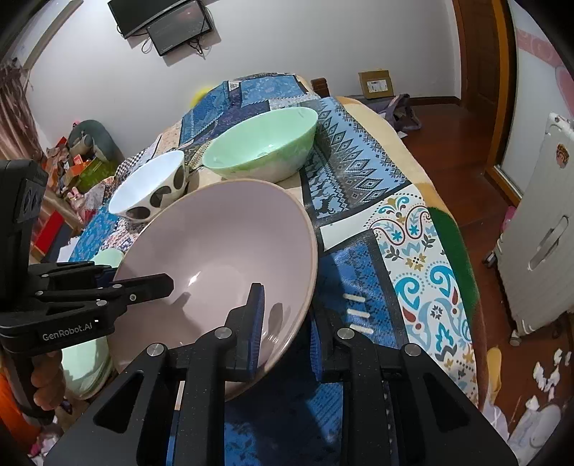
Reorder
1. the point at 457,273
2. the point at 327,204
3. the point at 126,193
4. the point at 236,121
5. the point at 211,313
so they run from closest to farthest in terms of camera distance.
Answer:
the point at 457,273, the point at 211,313, the point at 327,204, the point at 126,193, the point at 236,121

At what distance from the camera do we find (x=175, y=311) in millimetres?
158

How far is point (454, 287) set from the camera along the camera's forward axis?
0.11 metres

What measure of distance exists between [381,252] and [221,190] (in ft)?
0.42

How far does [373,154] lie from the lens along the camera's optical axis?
191 mm

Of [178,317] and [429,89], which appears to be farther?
[429,89]

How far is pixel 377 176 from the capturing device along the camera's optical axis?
0.18 metres

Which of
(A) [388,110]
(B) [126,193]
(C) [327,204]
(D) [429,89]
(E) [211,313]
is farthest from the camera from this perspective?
(D) [429,89]

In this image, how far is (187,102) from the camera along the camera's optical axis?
129.6 cm

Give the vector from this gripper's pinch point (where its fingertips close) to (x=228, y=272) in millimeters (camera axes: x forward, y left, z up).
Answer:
(43, 42, 9)

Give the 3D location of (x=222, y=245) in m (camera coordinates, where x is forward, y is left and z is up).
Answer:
(0.180, 0.048, -0.006)

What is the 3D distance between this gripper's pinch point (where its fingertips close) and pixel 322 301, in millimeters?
27

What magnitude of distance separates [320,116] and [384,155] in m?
0.12

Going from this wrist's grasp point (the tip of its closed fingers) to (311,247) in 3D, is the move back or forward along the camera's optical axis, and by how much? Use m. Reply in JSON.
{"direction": "back", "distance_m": 0.020}

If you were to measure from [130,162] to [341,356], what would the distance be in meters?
1.26

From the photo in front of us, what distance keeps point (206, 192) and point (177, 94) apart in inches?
63.42

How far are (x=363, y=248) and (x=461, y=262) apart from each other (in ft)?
0.25

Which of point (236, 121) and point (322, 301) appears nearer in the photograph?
point (322, 301)

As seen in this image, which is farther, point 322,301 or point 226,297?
point 226,297

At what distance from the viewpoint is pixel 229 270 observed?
172 millimetres

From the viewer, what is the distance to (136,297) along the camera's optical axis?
0.407ft

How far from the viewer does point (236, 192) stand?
0.541ft

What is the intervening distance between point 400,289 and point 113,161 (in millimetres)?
2071

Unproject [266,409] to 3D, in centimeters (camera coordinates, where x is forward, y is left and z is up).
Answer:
(10.7, 0.9, -10.6)

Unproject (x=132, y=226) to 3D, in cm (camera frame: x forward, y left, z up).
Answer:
(28.1, 22.3, 1.8)

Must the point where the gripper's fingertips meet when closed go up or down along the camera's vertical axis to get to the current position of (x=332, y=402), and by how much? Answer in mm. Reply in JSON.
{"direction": "down", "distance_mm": 57}

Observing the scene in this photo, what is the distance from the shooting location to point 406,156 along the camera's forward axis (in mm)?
182
